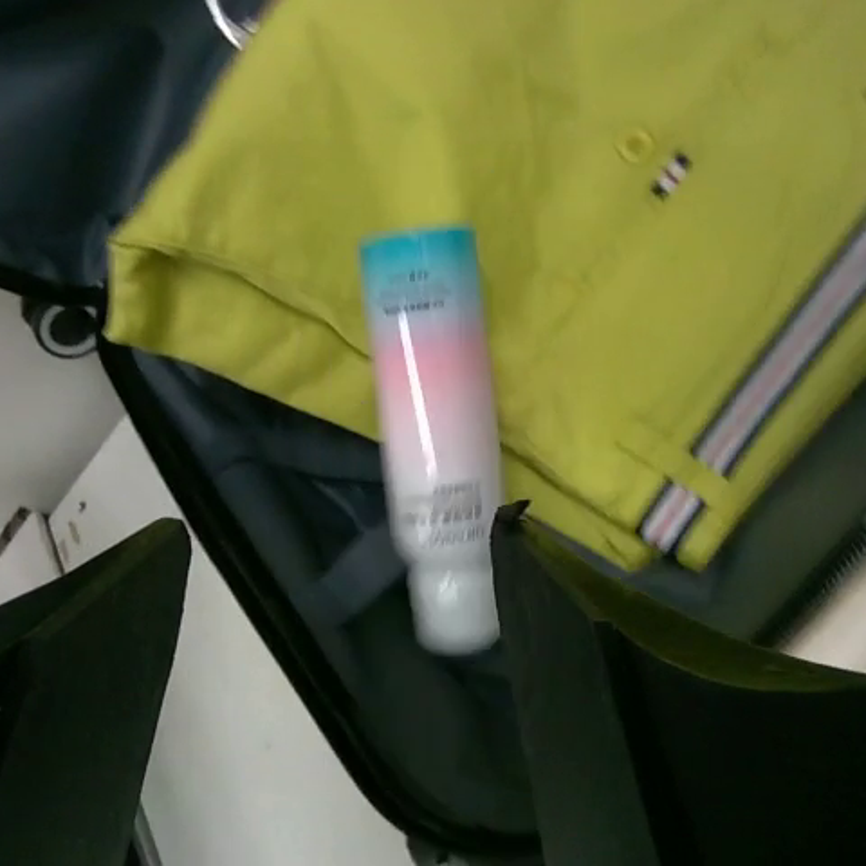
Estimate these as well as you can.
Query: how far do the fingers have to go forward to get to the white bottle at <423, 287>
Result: It's 140 mm.
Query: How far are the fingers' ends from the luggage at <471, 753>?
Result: That's about 137 mm.
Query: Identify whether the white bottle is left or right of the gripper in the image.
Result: Going by the photo, right.
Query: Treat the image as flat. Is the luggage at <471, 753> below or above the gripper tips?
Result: In the image, the luggage at <471, 753> is below the gripper tips.
